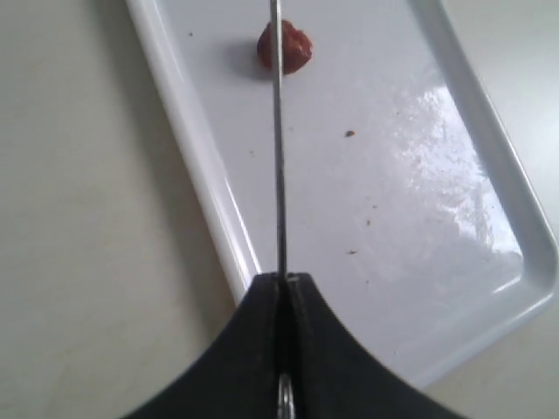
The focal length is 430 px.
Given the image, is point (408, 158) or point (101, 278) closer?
point (101, 278)

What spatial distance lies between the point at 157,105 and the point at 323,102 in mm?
87

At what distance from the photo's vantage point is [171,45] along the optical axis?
8.23 inches

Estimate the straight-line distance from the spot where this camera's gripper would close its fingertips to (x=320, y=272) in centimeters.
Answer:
8.9

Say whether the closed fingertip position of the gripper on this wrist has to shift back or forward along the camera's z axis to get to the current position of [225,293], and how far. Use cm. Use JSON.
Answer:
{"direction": "forward", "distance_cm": 7.0}

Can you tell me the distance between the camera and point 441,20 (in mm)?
277

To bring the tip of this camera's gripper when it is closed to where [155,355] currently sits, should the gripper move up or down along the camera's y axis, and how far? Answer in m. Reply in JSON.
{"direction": "down", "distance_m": 0.035}

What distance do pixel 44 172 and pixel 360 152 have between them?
0.495ft

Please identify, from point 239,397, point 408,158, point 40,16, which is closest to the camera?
point 239,397

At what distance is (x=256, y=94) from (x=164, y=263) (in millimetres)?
95

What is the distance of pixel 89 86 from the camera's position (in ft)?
0.632

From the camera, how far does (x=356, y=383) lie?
0.220 ft

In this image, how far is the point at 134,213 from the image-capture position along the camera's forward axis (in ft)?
0.608

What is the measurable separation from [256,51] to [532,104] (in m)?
0.195

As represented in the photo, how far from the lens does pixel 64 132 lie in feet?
0.604

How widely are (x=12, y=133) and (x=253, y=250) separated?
0.366 feet

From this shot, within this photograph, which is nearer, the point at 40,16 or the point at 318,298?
the point at 318,298

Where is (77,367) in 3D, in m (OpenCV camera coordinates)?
(-0.076, 0.067, 0.164)

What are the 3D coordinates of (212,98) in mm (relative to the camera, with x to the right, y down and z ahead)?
(-32, -45, 210)

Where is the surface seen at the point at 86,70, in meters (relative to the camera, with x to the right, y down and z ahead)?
(-0.085, -0.054, 0.194)

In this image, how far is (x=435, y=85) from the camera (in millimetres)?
264

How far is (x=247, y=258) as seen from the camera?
0.634ft

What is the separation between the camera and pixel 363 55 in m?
0.251

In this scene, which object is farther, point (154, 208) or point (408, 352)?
point (408, 352)

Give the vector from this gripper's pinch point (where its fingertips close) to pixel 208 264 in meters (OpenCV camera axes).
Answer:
(-0.032, 0.001, 0.071)

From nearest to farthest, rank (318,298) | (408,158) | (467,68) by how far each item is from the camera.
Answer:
(318,298)
(408,158)
(467,68)

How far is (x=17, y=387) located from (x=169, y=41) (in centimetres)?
15.8
